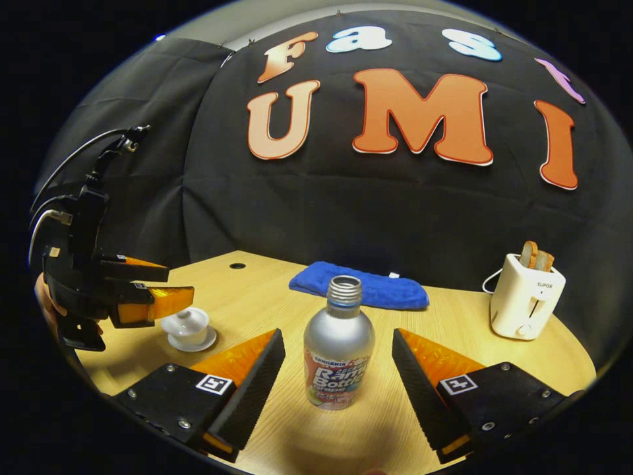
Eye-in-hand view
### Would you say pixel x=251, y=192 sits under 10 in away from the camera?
nope

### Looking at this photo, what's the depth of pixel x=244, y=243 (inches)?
27.2

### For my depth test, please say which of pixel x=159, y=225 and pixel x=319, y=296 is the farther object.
pixel x=159, y=225

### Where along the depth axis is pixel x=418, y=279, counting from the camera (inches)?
19.1

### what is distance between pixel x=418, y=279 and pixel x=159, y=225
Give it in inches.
35.6

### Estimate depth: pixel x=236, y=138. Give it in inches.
24.3

